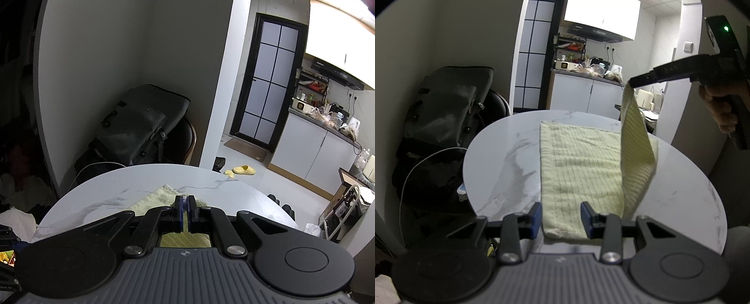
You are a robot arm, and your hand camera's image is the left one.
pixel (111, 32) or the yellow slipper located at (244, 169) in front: pixel (111, 32)
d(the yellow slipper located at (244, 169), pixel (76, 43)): 181.7 cm
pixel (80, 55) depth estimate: 56.5 cm
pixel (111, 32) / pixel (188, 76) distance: 45.0 cm
